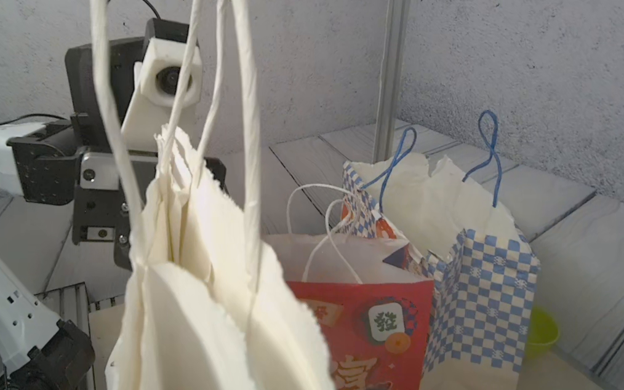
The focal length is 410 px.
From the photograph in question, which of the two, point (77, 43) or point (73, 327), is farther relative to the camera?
point (77, 43)

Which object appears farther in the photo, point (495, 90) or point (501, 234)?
point (495, 90)

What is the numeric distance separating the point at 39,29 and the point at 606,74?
82.2 cm

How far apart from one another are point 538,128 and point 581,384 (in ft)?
1.159

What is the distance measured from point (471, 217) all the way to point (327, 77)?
396mm

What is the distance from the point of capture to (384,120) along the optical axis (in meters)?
0.960

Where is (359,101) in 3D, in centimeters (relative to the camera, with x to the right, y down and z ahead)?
(9.6, -19.2, 93.0)

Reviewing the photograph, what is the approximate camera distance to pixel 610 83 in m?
0.644

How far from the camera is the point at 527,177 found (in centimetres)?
76.8

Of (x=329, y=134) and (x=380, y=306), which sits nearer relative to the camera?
(x=380, y=306)

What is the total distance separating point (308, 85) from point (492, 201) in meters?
0.412

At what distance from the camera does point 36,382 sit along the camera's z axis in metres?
0.444

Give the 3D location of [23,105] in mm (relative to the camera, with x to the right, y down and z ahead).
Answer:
(-457, -130, 576)

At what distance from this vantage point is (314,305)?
0.436m

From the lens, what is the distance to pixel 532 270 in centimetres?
51.1

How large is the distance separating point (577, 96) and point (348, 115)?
15.69 inches

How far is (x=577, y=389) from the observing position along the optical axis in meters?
0.665

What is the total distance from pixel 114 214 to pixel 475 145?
2.393ft

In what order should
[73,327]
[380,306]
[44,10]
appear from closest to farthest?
[380,306]
[73,327]
[44,10]

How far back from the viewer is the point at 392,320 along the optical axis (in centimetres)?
45.1

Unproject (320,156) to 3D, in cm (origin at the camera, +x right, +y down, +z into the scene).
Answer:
(1.1, -7.9, 91.9)

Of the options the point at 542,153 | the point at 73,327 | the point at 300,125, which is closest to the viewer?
the point at 73,327

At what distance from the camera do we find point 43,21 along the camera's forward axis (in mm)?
547
